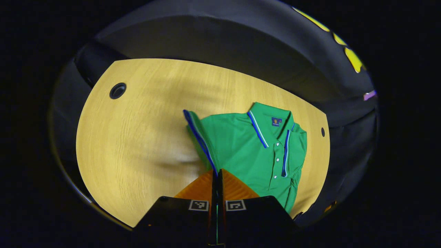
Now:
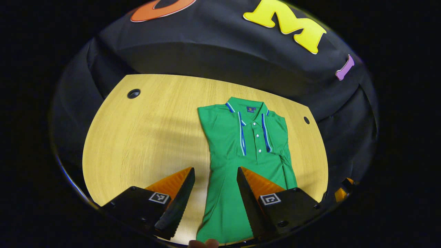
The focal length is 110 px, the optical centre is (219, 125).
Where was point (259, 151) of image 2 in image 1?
[274, 177]
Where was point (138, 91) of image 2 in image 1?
[124, 86]
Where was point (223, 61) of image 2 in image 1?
[254, 49]
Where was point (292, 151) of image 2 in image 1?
[302, 172]
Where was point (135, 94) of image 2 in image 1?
[120, 92]
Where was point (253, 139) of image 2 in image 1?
[272, 164]
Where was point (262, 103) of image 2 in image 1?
[289, 113]
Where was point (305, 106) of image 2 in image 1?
[324, 113]
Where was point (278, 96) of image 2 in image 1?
[303, 101]
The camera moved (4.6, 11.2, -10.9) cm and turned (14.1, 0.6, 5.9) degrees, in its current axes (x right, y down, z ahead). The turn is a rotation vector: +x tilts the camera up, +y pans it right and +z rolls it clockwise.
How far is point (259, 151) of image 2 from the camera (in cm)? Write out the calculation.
Match in image 1: (274, 177)
Lens distortion: too large to triangulate
Estimated depth ≈ 31.0 cm
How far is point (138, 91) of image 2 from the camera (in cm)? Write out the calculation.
Match in image 1: (124, 86)
Lens distortion: too large to triangulate
Estimated depth ≈ 32.6 cm
